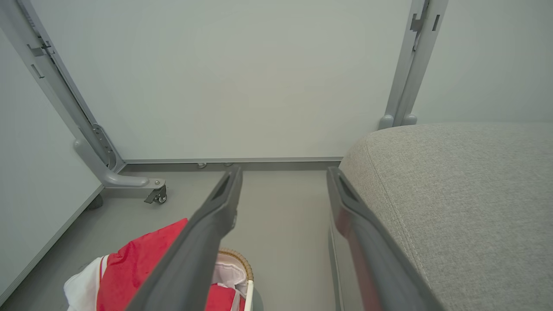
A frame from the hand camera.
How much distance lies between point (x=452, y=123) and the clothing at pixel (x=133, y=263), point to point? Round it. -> Roughly 63 centimetres in a straight line.
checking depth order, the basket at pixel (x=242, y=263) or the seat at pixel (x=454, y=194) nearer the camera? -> The seat is nearer.
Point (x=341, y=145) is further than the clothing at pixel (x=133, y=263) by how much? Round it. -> 33 centimetres more distance.
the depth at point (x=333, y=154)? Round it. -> The camera is 74 centimetres from point (x=333, y=154).
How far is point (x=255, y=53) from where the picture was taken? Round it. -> Estimated at 55 centimetres.
